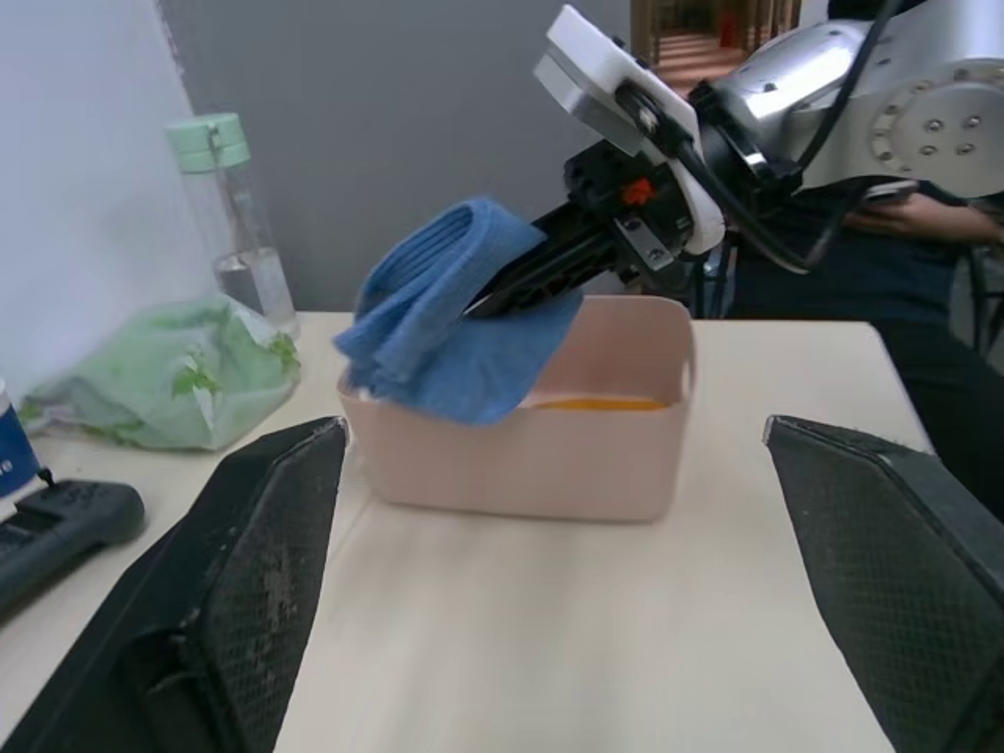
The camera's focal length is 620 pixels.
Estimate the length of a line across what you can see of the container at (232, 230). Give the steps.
Real span: about 6.9 cm
Edges: (203, 240), (265, 219)
Apparent span = sqrt((265 - 203)^2 + (240 - 219)^2) = 65 px
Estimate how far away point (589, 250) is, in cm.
26.7
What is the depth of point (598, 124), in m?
0.219
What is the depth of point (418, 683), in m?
0.328
